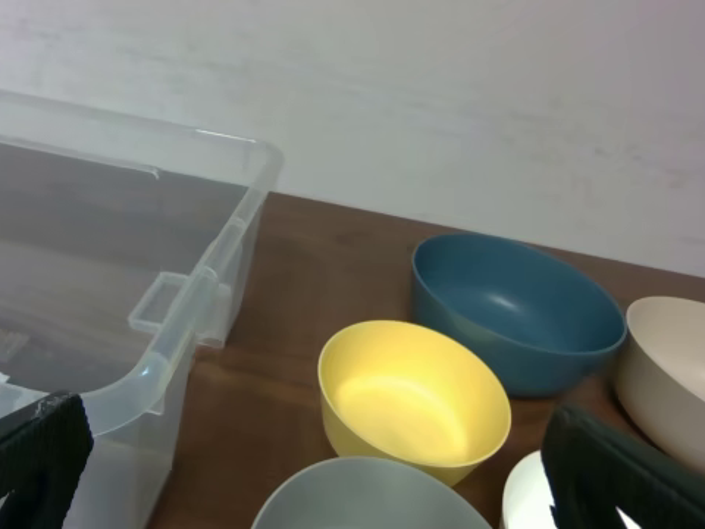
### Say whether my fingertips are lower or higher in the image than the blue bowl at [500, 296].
The fingertips are lower in the image.

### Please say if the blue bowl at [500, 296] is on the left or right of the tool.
With respect to the fingers, the blue bowl at [500, 296] is located on the right.

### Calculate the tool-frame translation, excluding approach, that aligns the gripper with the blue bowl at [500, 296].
The sideways and vertical offset from the gripper's axis to the blue bowl at [500, 296] is 17.9 cm right and 14.5 cm down.

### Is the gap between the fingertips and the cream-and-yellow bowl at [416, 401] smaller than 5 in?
no

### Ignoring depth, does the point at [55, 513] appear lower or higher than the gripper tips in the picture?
In the picture, the point at [55, 513] appears lower than the gripper tips.

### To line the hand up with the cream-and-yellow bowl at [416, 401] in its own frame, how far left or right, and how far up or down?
The in-plane displacement from the gripper axis to the cream-and-yellow bowl at [416, 401] amounts to 7.5 cm right and 16.0 cm down.

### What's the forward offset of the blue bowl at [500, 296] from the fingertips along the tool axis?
Along the gripper's pointing direction, the blue bowl at [500, 296] lies ahead of the fingertips by 32.6 cm.

